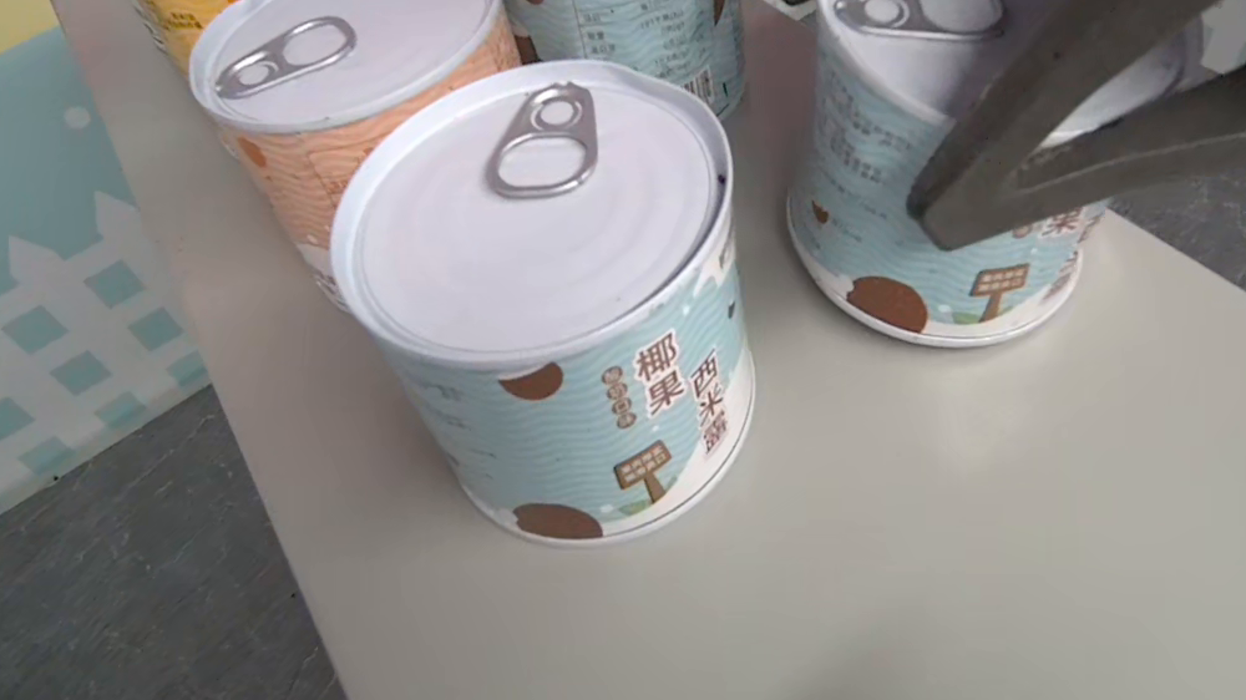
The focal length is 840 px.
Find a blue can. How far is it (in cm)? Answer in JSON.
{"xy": [566, 308], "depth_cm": 14.1}
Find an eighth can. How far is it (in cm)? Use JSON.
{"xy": [862, 186], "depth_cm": 17.5}
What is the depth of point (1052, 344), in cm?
19.8
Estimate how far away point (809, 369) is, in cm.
20.2
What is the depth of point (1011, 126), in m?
0.133
